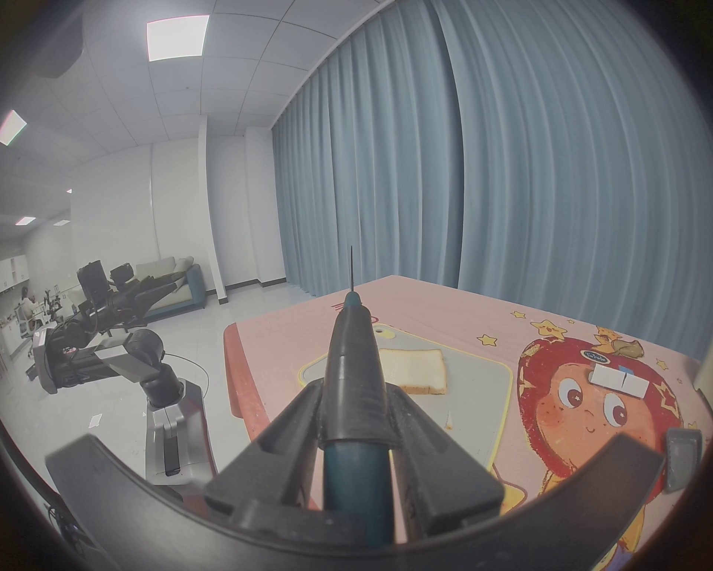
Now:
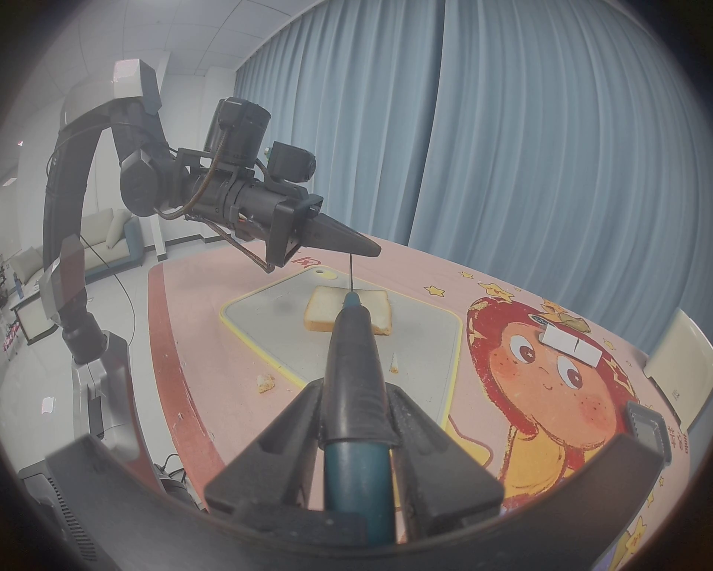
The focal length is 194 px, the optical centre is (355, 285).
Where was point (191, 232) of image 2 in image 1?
[249, 276]
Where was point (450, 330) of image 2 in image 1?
[500, 384]
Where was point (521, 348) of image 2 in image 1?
[570, 392]
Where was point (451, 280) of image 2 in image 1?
[503, 325]
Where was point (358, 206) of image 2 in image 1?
[405, 246]
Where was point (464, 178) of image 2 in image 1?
[504, 205]
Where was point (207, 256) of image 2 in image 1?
[276, 316]
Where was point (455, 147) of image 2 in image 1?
[489, 175]
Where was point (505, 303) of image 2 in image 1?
[557, 342]
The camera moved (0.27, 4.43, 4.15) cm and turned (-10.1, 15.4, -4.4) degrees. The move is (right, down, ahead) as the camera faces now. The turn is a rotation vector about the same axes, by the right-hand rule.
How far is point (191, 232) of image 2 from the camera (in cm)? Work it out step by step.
Same point in image 1: (249, 276)
Lens distortion: too large to triangulate
Depth ≈ 254.5 cm
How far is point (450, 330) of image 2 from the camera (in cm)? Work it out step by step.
Same point in image 1: (500, 384)
Lens distortion: too large to triangulate
Depth ≈ 22.1 cm
